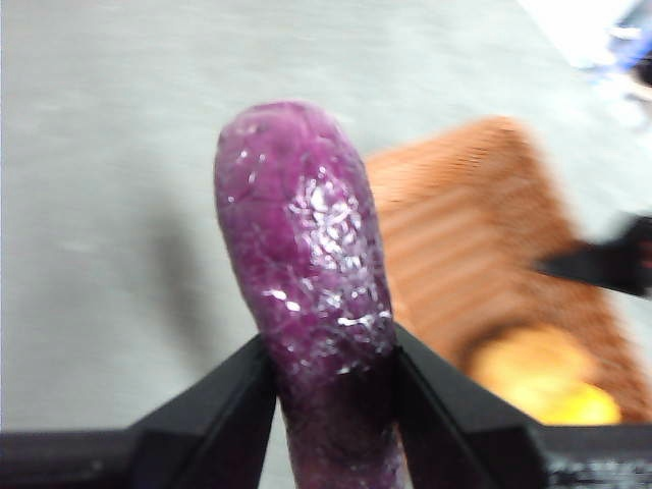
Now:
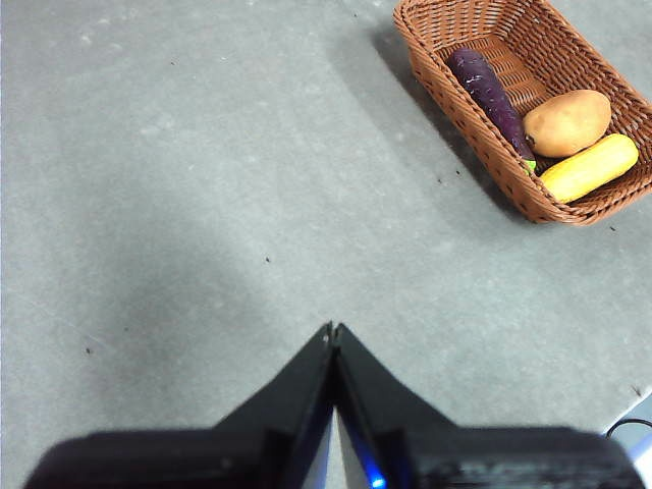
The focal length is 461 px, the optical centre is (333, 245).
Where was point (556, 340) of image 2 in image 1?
out of view
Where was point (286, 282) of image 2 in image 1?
hidden
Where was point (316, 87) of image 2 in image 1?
hidden
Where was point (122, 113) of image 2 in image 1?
[50, 221]
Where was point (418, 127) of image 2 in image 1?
hidden
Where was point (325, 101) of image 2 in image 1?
hidden
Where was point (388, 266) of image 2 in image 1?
hidden
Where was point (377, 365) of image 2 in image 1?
on the gripper
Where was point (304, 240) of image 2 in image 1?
hidden
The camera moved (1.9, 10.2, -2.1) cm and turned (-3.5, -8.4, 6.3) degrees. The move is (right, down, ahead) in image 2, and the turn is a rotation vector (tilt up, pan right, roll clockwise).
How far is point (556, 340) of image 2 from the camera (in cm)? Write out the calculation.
Same point in image 1: out of view, so can't triangulate
Depth by eye ≈ 39.8 cm
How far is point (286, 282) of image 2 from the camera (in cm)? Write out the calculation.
Same point in image 1: hidden, so can't triangulate
Depth by eye ≈ 38.2 cm
